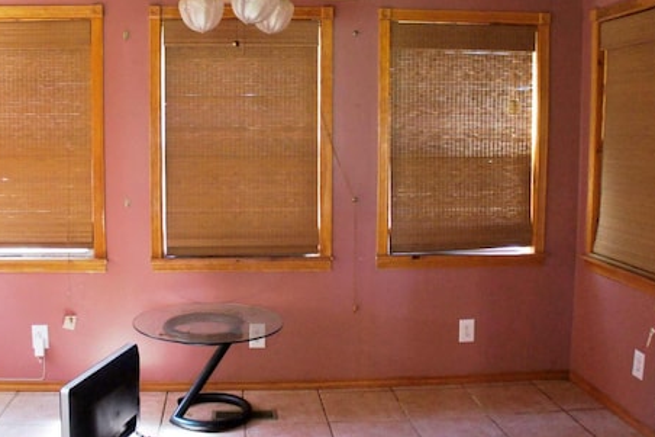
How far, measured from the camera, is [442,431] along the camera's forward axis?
10.2 ft

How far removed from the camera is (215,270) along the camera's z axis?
3.39 m

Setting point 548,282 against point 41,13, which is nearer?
point 41,13

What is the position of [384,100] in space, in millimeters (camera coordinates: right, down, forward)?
(306, -634, 3381)

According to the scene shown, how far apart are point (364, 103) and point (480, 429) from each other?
174 cm

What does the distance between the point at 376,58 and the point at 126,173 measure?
1473mm

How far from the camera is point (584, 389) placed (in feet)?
11.8

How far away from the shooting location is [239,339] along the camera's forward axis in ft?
9.21

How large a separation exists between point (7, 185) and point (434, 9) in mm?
2469

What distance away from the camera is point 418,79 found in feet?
11.2

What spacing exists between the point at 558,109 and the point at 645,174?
0.68 m

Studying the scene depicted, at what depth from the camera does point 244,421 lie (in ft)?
10.2

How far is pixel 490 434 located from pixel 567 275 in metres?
1.10

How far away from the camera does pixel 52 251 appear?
3315mm

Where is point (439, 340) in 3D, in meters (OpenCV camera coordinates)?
(0.63, 0.68, 3.62)

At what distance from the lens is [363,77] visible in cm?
337

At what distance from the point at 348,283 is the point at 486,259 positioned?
79 centimetres

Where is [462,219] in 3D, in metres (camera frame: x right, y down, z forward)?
(0.75, 0.01, 3.55)

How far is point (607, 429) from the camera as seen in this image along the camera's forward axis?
3197mm
